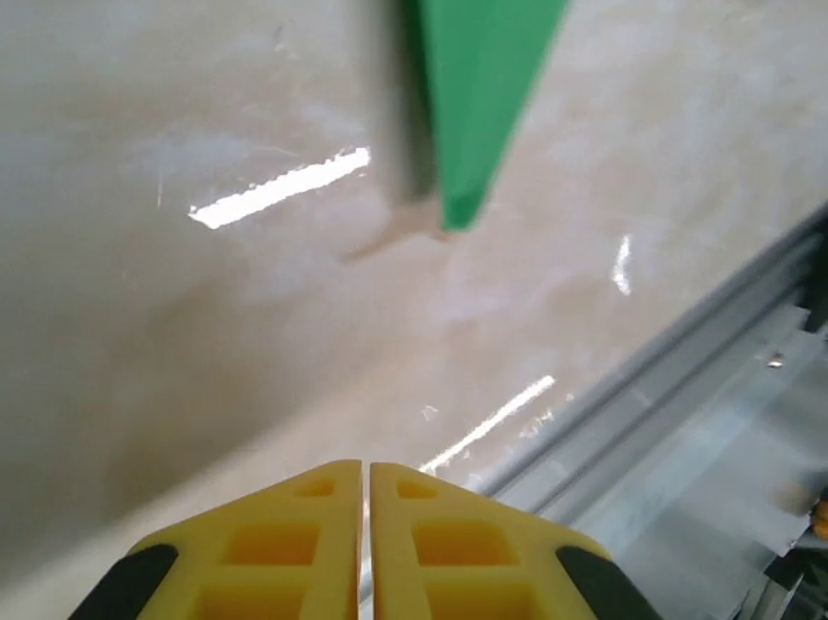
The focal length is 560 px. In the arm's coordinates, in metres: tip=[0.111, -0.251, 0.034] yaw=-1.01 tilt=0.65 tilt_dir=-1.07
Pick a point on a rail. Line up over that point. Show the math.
Rail: at (714, 364)
Where the gripper would land: (304, 420)
Error right in the picture ≈ 0.197 m
Error up in the picture ≈ -0.070 m, after correcting for the viewing angle (in raw pixels, the point is above the landing spot)
Picture right, in the arm's axes = (cos(yaw), sin(yaw)) = (cos(-1.01), sin(-1.01)) = (0.532, -0.847)
Picture up, in the arm's axes = (-sin(yaw), cos(yaw)) = (0.847, 0.532)
Move = error right · picture right + error up · picture up = 0.197 · (0.532, -0.847) + (-0.070) · (0.847, 0.532) = (0.046, -0.204) m
Goal = tip + move = (0.111, -0.251) + (0.046, -0.204) = (0.157, -0.455) m
Distance to move = √(0.046² + (-0.204)²) = 0.209 m
Lined up to begin with (within 0.02 m)? 0.209 ≥ 0.02, so no
